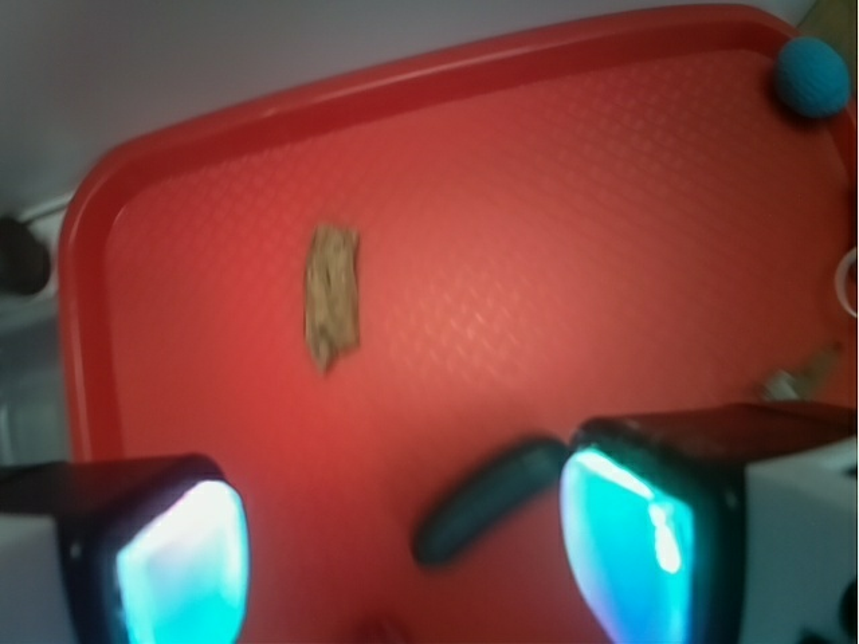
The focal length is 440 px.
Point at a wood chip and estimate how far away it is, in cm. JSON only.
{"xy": [332, 295], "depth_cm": 19.2}
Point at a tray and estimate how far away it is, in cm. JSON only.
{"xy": [93, 270], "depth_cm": 21.1}
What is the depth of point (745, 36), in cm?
19.7
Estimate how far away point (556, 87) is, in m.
0.207
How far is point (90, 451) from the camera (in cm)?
19.2
